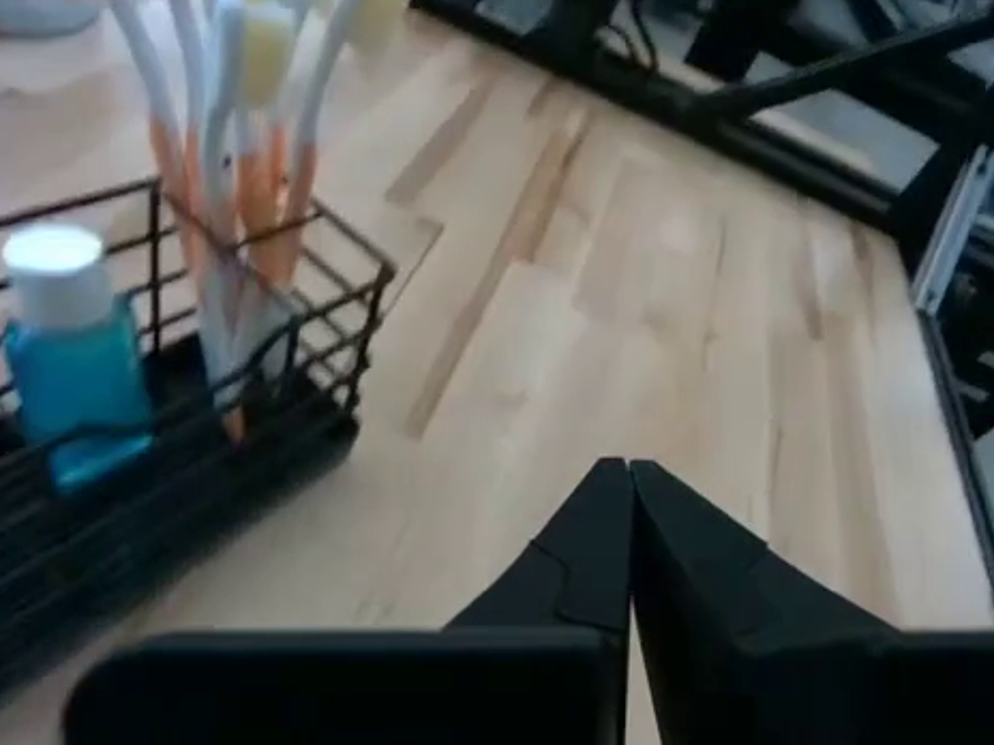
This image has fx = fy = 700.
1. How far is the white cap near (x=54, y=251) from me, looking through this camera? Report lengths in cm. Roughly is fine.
19 centimeters or so.
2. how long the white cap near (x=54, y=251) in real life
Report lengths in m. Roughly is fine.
0.03 meters or so.
